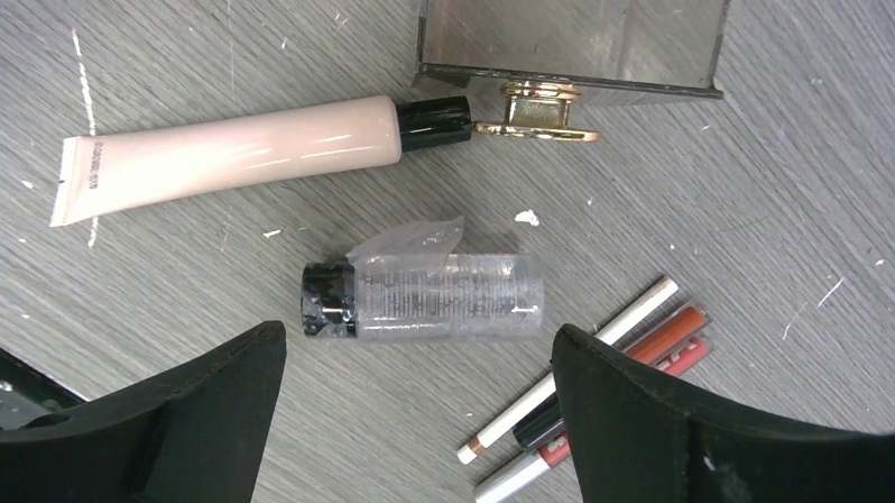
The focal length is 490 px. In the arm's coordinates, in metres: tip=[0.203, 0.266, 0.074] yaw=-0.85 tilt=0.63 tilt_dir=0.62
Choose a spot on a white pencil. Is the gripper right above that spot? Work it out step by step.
White pencil: pixel (663, 289)
Spot straight below the gripper: (410, 303)
Error right in the image ≈ 0.112 m
Error up in the image ≈ -0.004 m
Image right, in the arm's axes = (cos(yaw), sin(yaw)) = (cos(-0.85), sin(-0.85)) = (0.660, -0.751)
Image up, in the arm's axes = (-sin(yaw), cos(yaw)) = (0.751, 0.660)
Move = error right × image right + error up × image up = 0.112 × (0.660, -0.751) + (-0.004) × (0.751, 0.660) = (0.071, -0.087) m
Target = tip + move = (0.203, 0.266) + (0.071, -0.087) = (0.274, 0.179) m
Length of the move = √(0.071² + (-0.087)²) = 0.112 m
Lined up (within 0.02 m)? 0.112 ≥ 0.02, so no
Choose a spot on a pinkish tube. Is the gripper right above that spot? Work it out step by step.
Pinkish tube: pixel (128, 171)
Spot straight below the gripper: (410, 303)
Error right in the image ≈ -0.097 m
Error up in the image ≈ 0.048 m
Image right, in the arm's axes = (cos(yaw), sin(yaw)) = (cos(-0.85), sin(-0.85)) = (0.660, -0.751)
Image up, in the arm's axes = (-sin(yaw), cos(yaw)) = (0.751, 0.660)
Move = error right × image right + error up × image up = -0.097 × (0.660, -0.751) + 0.048 × (0.751, 0.660) = (-0.028, 0.105) m
Target = tip + move = (0.203, 0.266) + (-0.028, 0.105) = (0.175, 0.371) m
Length of the move = √((-0.028)² + 0.105²) = 0.109 m
Lined up (within 0.02 m)? 0.109 ≥ 0.02, so no
